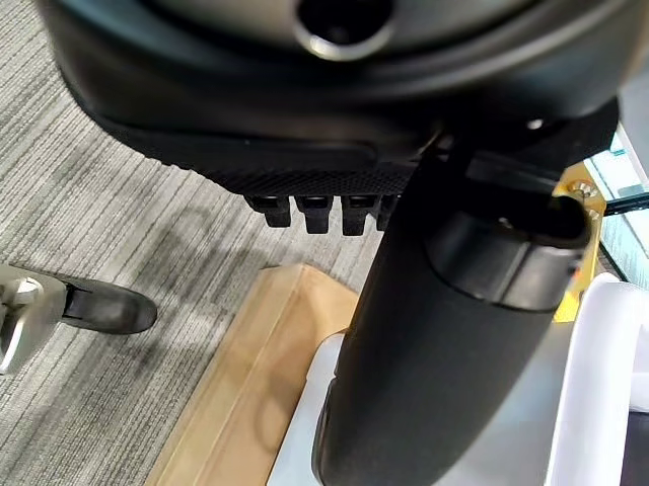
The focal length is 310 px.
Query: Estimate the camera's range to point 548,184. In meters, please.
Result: around 0.058m
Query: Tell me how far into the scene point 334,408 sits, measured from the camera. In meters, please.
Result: around 0.089m
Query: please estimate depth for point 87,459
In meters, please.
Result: around 0.416m
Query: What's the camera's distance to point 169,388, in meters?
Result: around 0.463m
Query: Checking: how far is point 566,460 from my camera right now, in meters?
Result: around 0.148m
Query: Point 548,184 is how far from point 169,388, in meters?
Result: around 0.546m
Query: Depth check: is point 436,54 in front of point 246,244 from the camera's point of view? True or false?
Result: true
